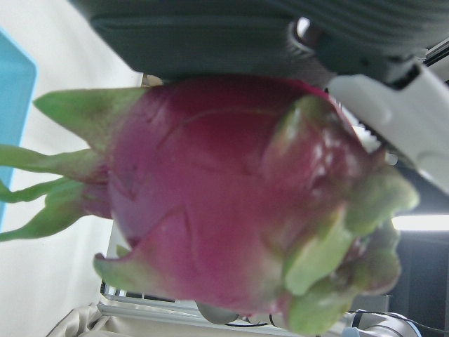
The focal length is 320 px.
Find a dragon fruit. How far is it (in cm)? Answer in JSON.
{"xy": [248, 200], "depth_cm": 9.5}
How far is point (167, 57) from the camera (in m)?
0.094
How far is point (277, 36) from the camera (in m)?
0.081
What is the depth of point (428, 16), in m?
0.066
